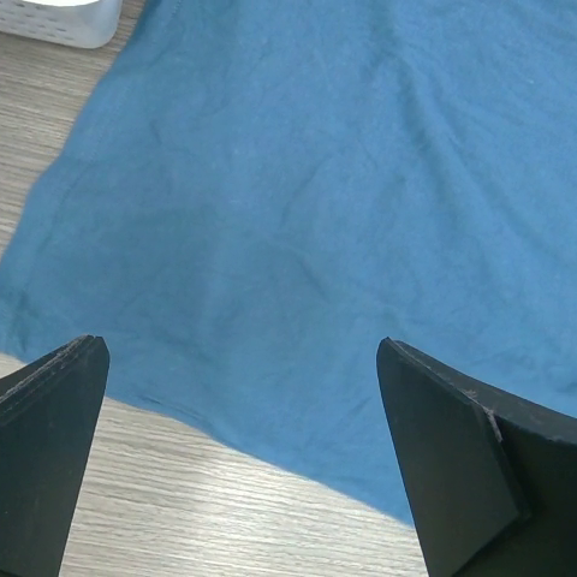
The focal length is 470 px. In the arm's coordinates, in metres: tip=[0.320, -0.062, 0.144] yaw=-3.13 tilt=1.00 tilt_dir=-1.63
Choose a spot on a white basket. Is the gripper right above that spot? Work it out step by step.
White basket: at (89, 24)
Going straight down, the gripper lands at: (220, 347)
Offset right in the image ≈ -0.071 m
Offset up in the image ≈ 0.167 m
Image right, in the arm's axes = (cos(yaw), sin(yaw)) = (cos(-3.13), sin(-3.13)) = (-1.000, -0.012)
Image up, in the arm's axes = (-sin(yaw), cos(yaw)) = (0.012, -1.000)
Move = offset right · image right + offset up · image up = -0.071 · (-1.000, -0.012) + 0.167 · (0.012, -1.000) = (0.073, -0.166) m
Goal = tip + move = (0.320, -0.062) + (0.073, -0.166) = (0.393, -0.228) m
Length of the move = √(0.073² + (-0.166)²) = 0.181 m
Lined up (within 0.02 m)? 0.181 ≥ 0.02, so no
